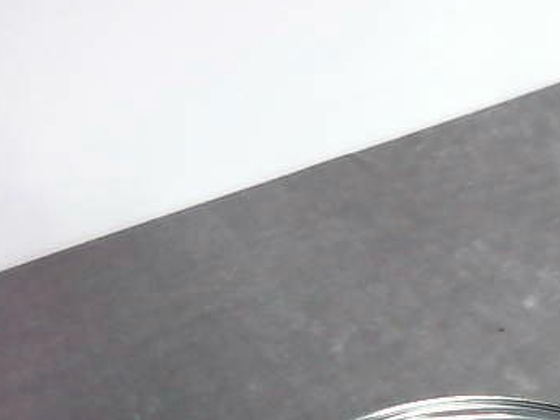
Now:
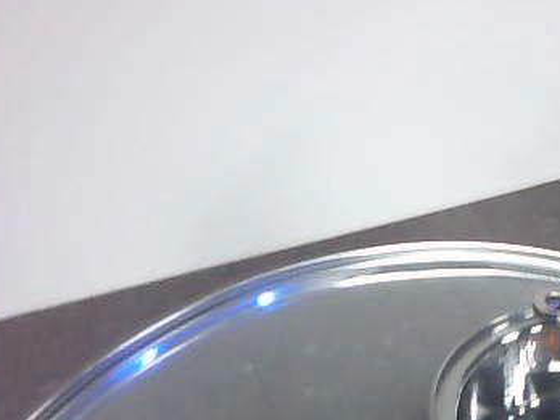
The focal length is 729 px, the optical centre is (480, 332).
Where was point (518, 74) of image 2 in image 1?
[260, 7]
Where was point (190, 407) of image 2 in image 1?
out of view
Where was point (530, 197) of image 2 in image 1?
[302, 186]
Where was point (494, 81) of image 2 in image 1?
[223, 17]
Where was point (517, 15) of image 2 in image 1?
out of view
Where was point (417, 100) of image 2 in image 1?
[96, 50]
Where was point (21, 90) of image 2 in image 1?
out of view
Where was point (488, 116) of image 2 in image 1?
[222, 71]
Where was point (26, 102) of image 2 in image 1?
out of view
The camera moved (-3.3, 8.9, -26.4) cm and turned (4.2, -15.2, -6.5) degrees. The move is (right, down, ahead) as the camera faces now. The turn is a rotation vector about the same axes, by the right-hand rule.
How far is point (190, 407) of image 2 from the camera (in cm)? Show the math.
Match in image 1: out of view, so can't triangulate
Depth: about 18.8 cm
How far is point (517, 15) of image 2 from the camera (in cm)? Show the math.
Match in image 1: out of view, so can't triangulate
Depth: about 87.2 cm
